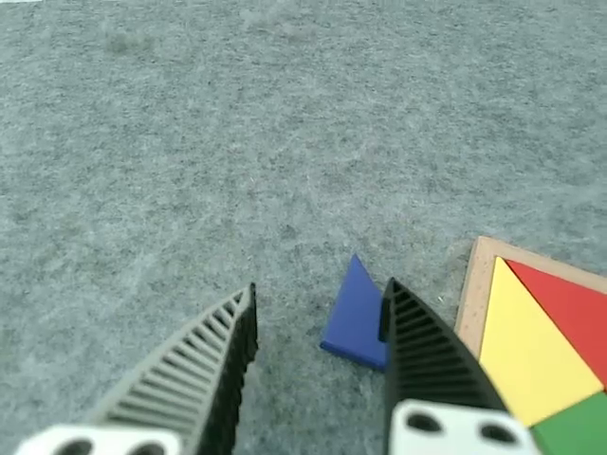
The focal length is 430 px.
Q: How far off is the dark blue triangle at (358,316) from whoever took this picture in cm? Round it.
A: 17
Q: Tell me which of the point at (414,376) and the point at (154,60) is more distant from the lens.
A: point at (154,60)
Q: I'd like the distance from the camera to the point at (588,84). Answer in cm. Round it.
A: 29
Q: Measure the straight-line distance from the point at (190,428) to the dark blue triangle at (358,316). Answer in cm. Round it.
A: 10
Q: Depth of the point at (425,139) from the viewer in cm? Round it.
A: 25
